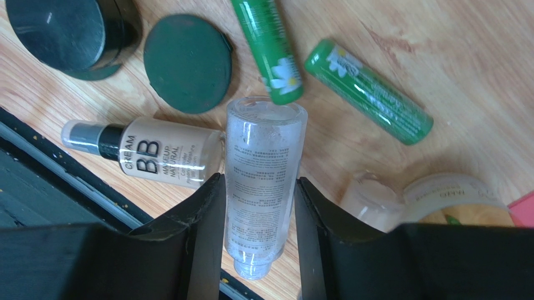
### Sweeping your gaze from the left side of the picture, which of the green lid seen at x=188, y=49 or the green tube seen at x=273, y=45 would you notice earlier?
a. the green tube b. the green lid
b. the green lid

### If a line-scan sensor read this frame column by column starting from the right edge, which would it capture first, the green lid or the green tube?
a. the green tube b. the green lid
a. the green tube

